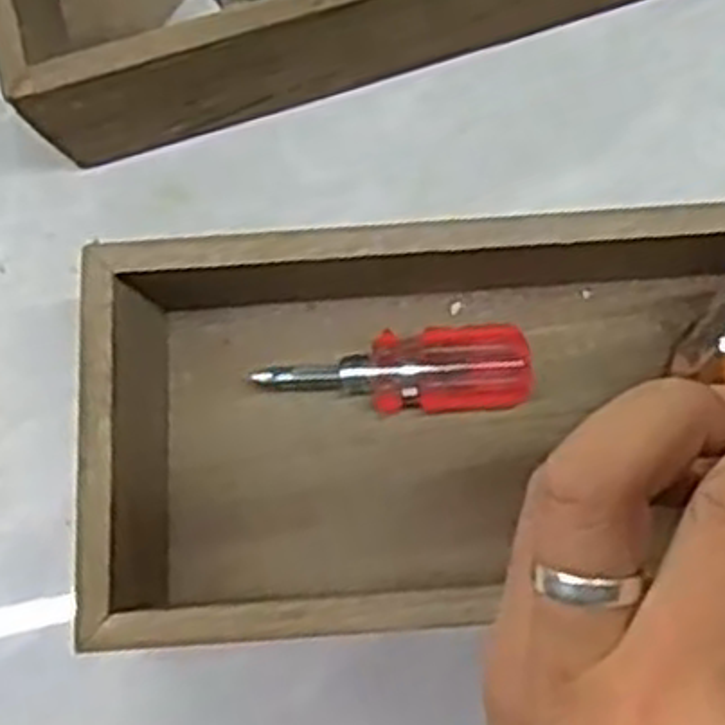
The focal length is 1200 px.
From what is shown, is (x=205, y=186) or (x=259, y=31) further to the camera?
(x=205, y=186)

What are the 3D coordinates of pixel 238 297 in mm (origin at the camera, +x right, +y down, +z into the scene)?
(-37, -20, 369)

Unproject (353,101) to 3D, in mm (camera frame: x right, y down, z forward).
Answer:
(-3, -87, 393)

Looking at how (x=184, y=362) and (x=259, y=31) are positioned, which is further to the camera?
(x=184, y=362)

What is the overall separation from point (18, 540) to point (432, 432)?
127 millimetres

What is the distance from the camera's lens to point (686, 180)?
0.367 metres

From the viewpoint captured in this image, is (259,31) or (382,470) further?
(382,470)

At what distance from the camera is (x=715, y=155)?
368 millimetres

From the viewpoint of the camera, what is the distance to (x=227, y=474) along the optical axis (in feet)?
1.197

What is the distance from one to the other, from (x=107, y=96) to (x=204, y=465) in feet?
0.364

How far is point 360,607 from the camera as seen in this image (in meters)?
0.299

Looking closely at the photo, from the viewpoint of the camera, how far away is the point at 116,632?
0.986ft

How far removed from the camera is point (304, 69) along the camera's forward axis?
35.1cm

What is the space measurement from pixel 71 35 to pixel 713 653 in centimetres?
28.7

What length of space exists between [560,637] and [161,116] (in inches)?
8.19

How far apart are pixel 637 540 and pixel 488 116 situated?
19.0 centimetres

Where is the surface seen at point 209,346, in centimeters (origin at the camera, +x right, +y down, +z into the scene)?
(-4.5, -0.6, 36.9)

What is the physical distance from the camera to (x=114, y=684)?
366mm

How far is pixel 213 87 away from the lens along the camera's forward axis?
348 millimetres

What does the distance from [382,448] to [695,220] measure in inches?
4.62

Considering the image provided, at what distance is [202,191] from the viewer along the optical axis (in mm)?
386
